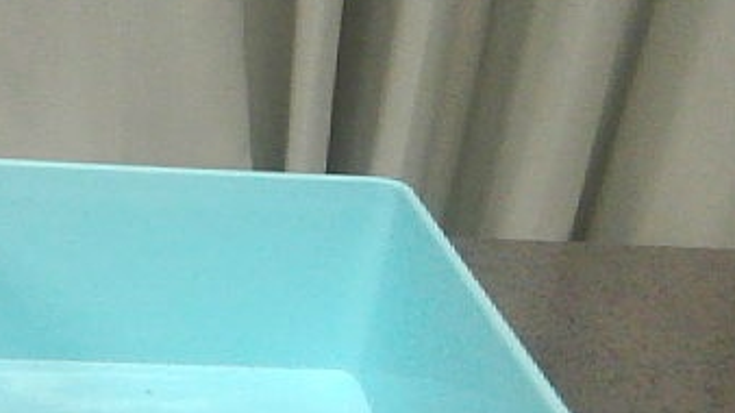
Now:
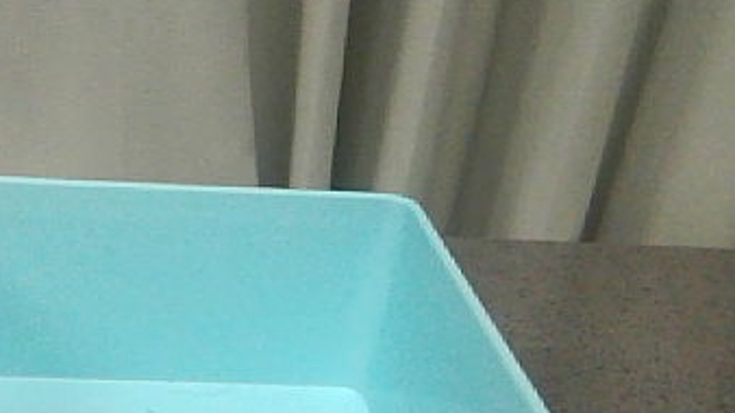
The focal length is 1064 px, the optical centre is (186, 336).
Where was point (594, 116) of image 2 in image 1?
[582, 116]
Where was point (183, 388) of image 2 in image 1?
[181, 370]
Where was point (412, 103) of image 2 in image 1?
[404, 102]
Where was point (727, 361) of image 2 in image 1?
[714, 350]
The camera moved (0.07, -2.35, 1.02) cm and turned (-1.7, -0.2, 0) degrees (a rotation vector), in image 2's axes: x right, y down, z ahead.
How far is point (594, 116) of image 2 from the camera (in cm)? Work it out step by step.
In image 1: (582, 116)
Lens distortion: small
Corrected for the turn = (582, 116) rotated by (1.7, 0.2, 0) degrees = (589, 83)
Shift in y = 83 - 116 = -33 px
Pixels from centre = 83 - 336 = -253 px
Depth = (focal length * move down - pixels from centre * move ahead) / shift = (1064 * (-2.35) - (-253) * 1.02) / (-33) = (-2500.4 - (-258.06)) / (-33) = -2242.34 / (-33) = 67.9 cm
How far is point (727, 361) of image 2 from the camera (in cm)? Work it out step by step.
In image 1: (714, 350)
Lens distortion: small
Corrected for the turn = (714, 350) rotated by (1.7, 0.2, 0) degrees = (719, 318)
Shift in y = 318 - 361 = -43 px
Pixels from centre = 318 - 336 = -18 px
Depth = (focal length * move down - pixels from centre * move ahead) / shift = (1064 * (-2.35) - (-18) * 1.02) / (-43) = (-2500.4 - (-18.36)) / (-43) = -2482.04 / (-43) = 57.7 cm
